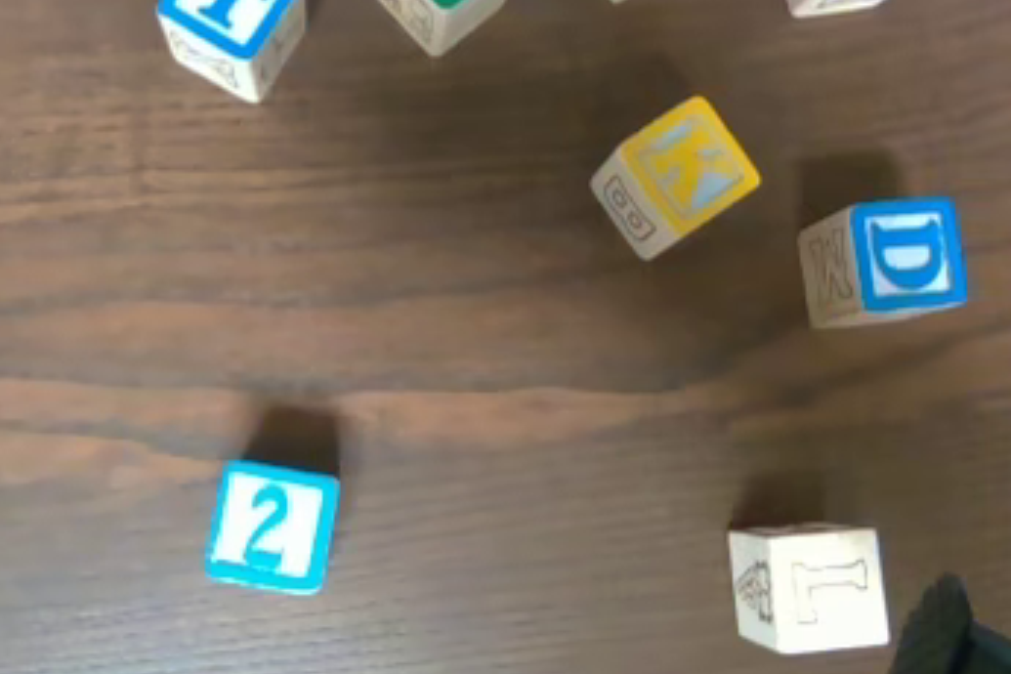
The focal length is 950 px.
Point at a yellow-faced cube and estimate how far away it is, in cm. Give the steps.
Position in the image: (675, 177)
Edges: (614, 216), (731, 138)
Span in the image = √((731 − 614)² + (216 − 138)²) = 141 px
Actual span ≈ 3.8 cm
Depth = focal length × actual span / span in the image = 950 × 3.8 / 141 = 25.6 cm
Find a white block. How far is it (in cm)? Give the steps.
Position in the image: (804, 569)
Edges: (736, 595), (879, 583)
Span in the image = √((879 − 736)² + (595 − 583)²) = 144 px
Actual span ≈ 3.7 cm
Depth = focal length × actual span / span in the image = 950 × 3.7 / 144 = 24.4 cm
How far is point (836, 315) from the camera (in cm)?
27.3
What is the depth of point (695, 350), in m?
0.287
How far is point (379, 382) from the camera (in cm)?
28.0
